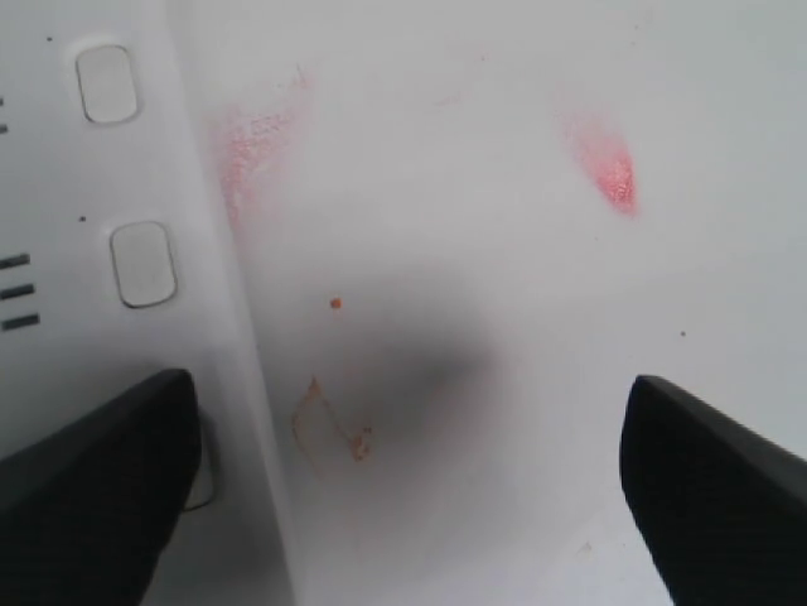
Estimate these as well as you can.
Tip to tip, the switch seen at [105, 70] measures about 0.7 in.
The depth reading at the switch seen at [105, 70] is 5.4 in.
